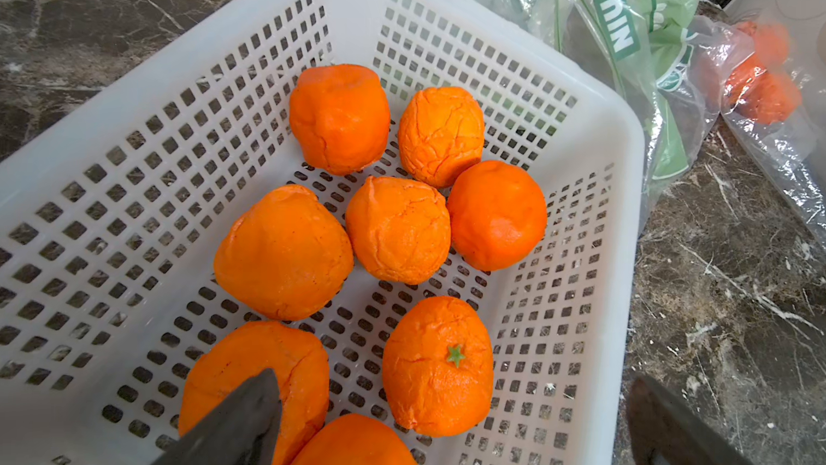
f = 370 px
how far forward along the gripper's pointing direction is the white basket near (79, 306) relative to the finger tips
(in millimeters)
70 millimeters
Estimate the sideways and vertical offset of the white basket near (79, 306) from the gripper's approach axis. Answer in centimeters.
Left: 17.7 centimeters / down: 3.9 centimeters
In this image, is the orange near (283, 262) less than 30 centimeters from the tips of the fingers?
Yes
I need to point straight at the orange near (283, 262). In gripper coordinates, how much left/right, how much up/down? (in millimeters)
Left: 84 millimeters / down: 28 millimeters
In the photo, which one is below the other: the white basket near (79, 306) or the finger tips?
The finger tips
